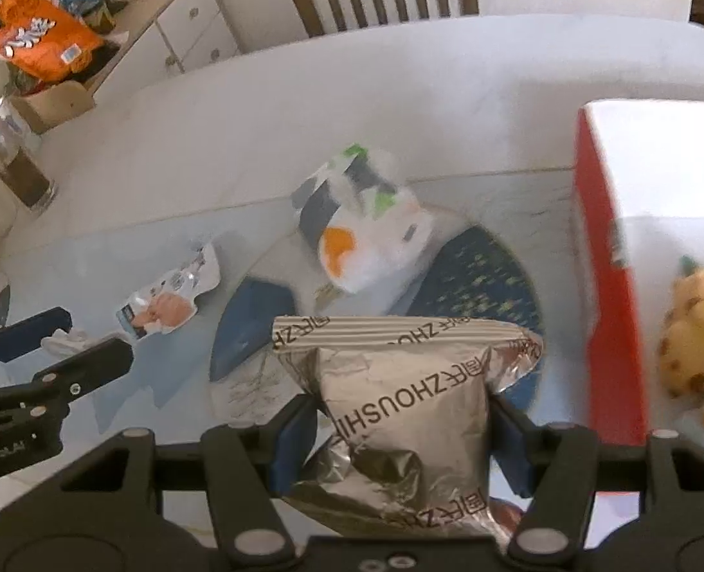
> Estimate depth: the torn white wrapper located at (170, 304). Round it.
Around 39 cm
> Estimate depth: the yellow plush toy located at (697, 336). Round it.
Around 22 cm
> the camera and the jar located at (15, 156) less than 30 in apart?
Yes
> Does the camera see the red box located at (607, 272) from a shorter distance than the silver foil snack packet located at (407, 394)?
No
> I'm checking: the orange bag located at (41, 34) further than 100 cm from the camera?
No
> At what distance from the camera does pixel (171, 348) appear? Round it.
Around 38 cm
